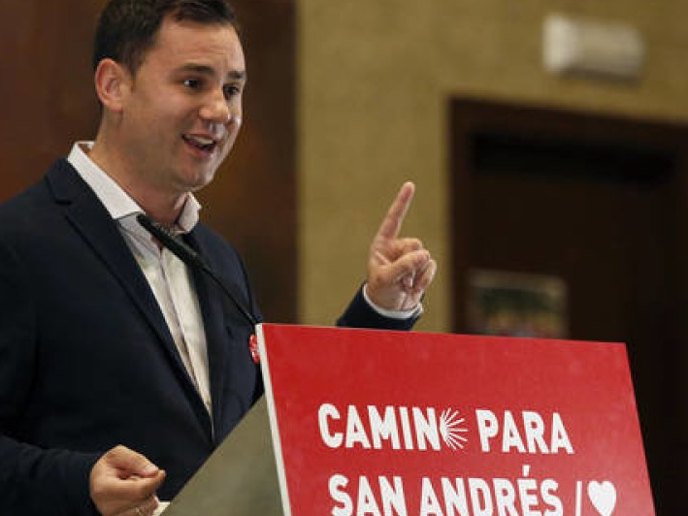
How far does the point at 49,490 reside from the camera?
12.3 feet

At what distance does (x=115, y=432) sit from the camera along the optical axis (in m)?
4.00

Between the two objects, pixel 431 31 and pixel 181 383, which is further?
pixel 431 31

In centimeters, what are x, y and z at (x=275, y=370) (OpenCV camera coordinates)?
(-7, 11, 367)

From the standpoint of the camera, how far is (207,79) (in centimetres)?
419

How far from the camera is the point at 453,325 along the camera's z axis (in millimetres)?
10672

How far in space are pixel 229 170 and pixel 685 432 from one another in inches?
94.2

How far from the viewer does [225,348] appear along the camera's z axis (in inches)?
167

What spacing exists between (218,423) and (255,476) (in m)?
0.39

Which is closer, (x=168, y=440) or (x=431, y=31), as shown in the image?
(x=168, y=440)

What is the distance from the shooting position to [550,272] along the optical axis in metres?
11.5

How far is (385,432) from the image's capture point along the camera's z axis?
3.78m

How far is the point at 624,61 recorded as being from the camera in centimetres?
1125

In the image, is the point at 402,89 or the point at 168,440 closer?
the point at 168,440

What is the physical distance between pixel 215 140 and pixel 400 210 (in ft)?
0.83

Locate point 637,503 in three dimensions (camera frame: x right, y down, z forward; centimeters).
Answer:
(33, 28, 407)

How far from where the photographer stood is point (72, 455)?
3784 mm

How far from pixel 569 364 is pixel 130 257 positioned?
52 cm

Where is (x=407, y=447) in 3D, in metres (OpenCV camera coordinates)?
(0.07, 0.20, 3.80)

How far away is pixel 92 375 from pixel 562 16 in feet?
24.0

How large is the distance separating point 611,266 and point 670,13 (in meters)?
0.85
